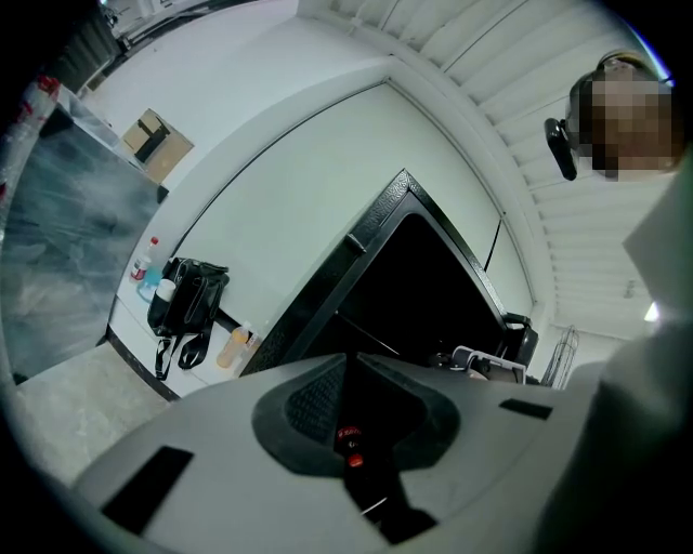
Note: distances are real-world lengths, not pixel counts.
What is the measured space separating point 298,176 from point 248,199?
10.91 inches

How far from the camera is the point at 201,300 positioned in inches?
18.59

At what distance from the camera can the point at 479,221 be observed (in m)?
1.16

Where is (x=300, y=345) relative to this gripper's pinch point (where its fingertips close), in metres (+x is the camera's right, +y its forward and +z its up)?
(-0.049, 0.021, -0.007)

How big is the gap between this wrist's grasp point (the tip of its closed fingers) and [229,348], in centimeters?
67.6

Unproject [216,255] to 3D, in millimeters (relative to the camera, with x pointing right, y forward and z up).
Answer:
(-632, 652, 94)

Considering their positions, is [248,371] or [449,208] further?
[449,208]

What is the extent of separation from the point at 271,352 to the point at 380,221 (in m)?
0.16

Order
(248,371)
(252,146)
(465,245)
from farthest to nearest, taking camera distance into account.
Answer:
1. (252,146)
2. (465,245)
3. (248,371)

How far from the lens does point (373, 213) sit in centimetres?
15.1

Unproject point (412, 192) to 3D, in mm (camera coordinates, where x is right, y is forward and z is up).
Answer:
(72, 166, 94)

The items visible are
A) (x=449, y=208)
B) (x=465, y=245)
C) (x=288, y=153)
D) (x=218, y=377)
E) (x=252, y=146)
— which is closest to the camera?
(x=465, y=245)

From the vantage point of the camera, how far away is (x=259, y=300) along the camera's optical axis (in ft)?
2.33

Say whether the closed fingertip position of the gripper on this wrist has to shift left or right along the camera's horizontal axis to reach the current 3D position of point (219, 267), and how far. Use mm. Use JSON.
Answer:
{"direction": "left", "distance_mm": 496}

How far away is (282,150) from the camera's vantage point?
72.3 centimetres

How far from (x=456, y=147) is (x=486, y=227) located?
2.595 feet

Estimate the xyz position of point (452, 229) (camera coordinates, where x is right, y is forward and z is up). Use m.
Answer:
(0.131, 0.183, 0.058)

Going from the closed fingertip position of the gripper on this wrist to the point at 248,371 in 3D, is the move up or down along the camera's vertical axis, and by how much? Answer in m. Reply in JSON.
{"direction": "down", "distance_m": 0.038}

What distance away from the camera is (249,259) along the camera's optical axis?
69.8cm

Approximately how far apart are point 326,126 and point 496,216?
1.74 meters

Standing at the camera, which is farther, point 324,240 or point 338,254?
point 324,240

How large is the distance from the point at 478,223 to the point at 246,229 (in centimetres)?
168.4

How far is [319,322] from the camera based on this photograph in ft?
0.45

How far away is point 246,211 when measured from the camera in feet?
2.25

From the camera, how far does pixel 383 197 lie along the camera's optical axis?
0.507 feet

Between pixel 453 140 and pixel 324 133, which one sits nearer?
pixel 324 133

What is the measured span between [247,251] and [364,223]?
2.417 ft
